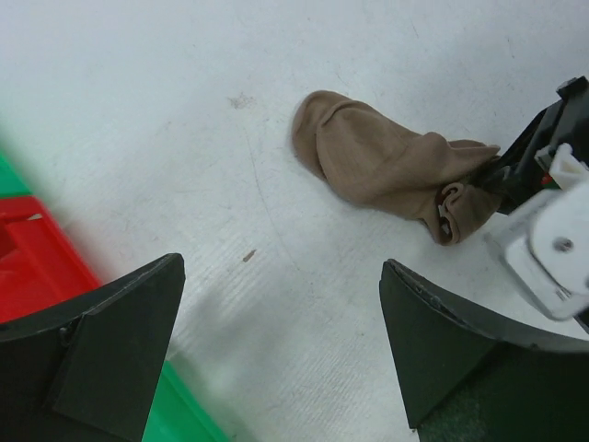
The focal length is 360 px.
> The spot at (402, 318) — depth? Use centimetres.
12.0 cm.
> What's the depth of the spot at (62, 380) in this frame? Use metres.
0.073 m.
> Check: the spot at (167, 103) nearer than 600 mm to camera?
Yes.
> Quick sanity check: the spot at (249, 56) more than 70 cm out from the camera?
No.
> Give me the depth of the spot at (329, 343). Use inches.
10.4 in.
